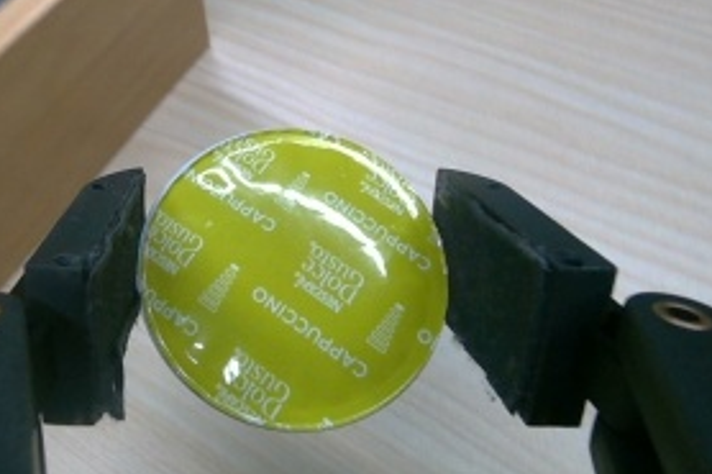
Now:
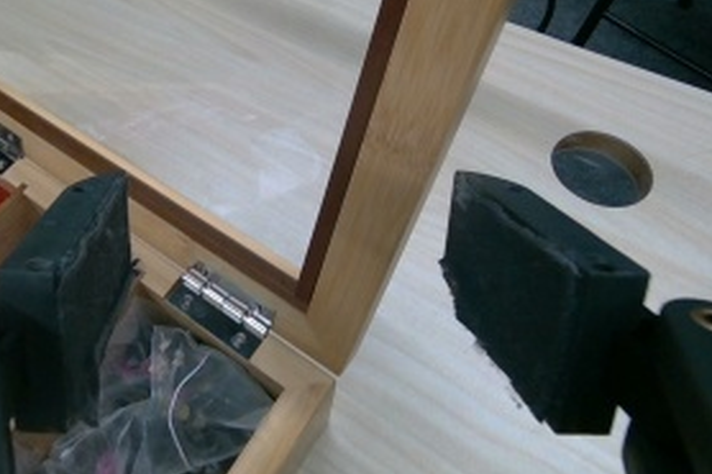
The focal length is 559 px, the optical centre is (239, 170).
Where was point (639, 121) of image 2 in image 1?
out of view
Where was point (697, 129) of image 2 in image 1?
out of view
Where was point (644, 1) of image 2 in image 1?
out of view
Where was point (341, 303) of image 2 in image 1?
out of view
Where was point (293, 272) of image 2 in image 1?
out of view
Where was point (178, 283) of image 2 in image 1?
out of view
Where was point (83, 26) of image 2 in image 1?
out of view
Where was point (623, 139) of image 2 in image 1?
out of view
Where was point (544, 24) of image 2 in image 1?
out of view
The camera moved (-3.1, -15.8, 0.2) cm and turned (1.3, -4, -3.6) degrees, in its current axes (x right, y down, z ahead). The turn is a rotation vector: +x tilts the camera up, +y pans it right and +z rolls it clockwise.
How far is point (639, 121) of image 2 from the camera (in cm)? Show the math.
Match in image 1: out of view, so can't triangulate
Depth ≈ 31.3 cm
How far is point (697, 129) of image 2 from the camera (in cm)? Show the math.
Match in image 1: out of view, so can't triangulate
Depth ≈ 30.7 cm
